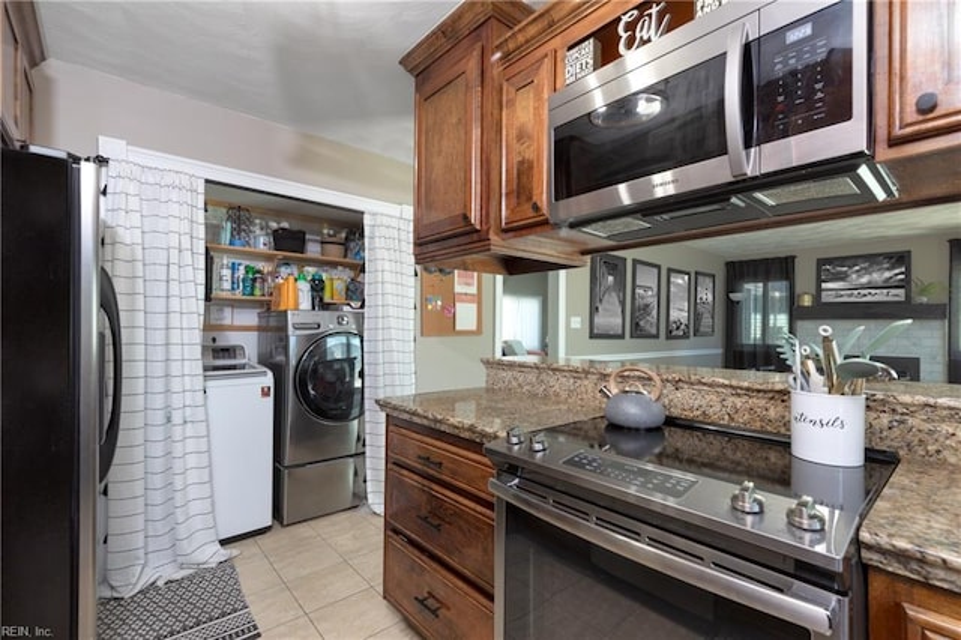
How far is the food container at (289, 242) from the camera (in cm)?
347.7
